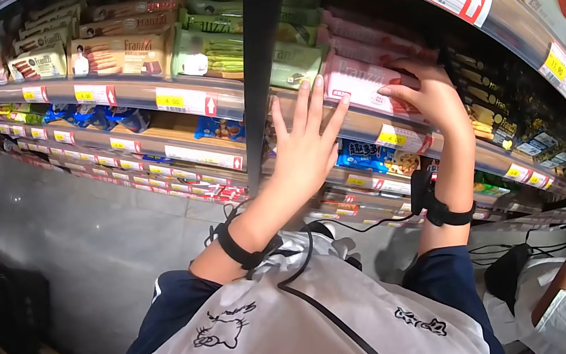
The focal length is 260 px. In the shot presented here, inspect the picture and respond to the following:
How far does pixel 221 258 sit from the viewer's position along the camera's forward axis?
0.334m

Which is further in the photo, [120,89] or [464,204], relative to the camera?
[120,89]

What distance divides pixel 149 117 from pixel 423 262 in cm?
61.6

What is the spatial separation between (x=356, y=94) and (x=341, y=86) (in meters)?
0.024

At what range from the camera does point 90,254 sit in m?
1.330

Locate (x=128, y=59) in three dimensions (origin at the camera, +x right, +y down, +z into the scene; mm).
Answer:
(-218, -163, 290)

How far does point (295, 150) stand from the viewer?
12.93 inches

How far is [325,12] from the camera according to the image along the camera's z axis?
319mm

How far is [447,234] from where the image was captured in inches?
12.11

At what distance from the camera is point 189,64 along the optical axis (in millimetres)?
303

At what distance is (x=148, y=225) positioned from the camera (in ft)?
4.251

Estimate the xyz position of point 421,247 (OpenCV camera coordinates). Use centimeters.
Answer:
(21.6, 11.1, 35.4)

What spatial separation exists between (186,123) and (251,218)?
34.3cm

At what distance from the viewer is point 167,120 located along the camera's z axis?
558mm

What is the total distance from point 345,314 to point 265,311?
3.16 inches

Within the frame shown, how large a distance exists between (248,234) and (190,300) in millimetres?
117

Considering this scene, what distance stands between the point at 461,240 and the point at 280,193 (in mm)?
274

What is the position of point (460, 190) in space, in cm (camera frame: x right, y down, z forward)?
(23.1, 1.8, 28.0)

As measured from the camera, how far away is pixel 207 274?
328mm
